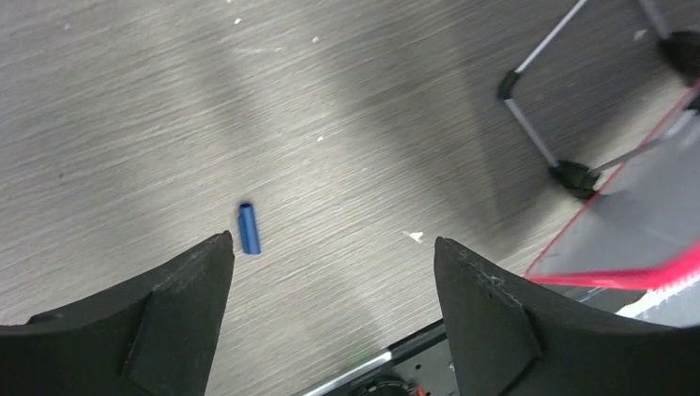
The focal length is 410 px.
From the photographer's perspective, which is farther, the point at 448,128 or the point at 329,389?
the point at 329,389

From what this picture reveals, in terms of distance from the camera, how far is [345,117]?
0.319 metres

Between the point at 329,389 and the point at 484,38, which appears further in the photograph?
the point at 329,389

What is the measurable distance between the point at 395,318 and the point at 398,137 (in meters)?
0.175

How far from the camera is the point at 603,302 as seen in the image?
47.1 cm

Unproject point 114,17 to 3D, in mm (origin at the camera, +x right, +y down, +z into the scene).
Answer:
(-152, -116, 253)

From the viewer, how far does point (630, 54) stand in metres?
0.383

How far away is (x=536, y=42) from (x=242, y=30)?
24.6cm

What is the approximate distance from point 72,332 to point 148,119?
25.1 centimetres

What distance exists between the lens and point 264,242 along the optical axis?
329 millimetres

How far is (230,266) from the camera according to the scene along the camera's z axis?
14.4 centimetres

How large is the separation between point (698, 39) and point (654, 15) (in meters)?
0.046

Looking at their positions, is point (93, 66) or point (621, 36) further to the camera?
point (621, 36)

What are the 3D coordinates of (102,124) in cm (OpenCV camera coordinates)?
(-16.8, -5.0, 26.9)

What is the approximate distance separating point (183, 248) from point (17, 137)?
0.130 metres

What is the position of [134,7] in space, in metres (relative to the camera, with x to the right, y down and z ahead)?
(-0.139, -0.123, 0.254)

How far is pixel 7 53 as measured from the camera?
0.792 ft

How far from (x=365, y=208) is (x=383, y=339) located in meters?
0.139

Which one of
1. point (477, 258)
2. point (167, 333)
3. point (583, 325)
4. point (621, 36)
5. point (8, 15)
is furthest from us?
point (621, 36)

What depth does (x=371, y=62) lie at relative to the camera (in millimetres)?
312

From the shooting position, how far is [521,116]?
363mm

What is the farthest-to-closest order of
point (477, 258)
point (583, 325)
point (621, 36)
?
point (621, 36) > point (477, 258) > point (583, 325)

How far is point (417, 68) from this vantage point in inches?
12.77
